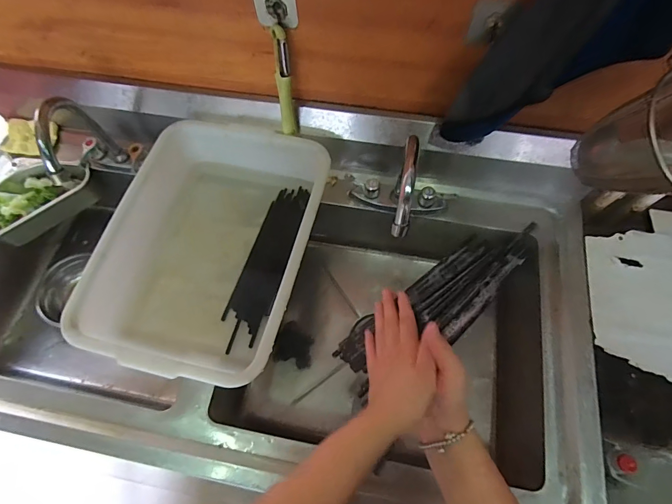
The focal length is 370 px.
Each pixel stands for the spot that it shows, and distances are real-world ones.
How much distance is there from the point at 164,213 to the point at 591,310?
0.719 metres

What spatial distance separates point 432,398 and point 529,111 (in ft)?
1.692

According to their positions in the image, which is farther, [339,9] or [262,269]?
[262,269]

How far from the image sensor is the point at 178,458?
533 mm

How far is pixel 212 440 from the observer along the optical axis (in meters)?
0.538

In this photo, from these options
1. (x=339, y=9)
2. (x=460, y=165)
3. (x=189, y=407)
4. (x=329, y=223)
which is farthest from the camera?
(x=329, y=223)

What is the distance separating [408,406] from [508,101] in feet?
1.294

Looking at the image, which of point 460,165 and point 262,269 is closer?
point 262,269

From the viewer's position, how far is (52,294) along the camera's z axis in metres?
0.782

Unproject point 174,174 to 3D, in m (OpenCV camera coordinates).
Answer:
(-0.283, -0.135, 0.645)

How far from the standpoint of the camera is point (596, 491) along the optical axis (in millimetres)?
489

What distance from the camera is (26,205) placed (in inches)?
28.34

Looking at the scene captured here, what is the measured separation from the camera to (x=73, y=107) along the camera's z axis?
569mm

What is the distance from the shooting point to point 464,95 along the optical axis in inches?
19.63

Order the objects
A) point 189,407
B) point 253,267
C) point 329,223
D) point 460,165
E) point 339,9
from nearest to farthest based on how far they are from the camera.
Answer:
point 339,9 → point 189,407 → point 253,267 → point 460,165 → point 329,223

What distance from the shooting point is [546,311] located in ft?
1.950

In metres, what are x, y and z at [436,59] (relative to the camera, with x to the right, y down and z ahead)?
(0.144, -0.274, 0.526)

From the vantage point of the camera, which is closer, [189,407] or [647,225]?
[189,407]

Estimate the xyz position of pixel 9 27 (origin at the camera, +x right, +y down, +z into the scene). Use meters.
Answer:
(-0.525, -0.360, 0.592)

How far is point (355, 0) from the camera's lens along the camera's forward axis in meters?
0.472

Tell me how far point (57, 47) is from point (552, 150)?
2.713ft

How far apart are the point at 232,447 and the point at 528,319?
516 mm

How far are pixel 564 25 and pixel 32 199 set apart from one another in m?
0.921
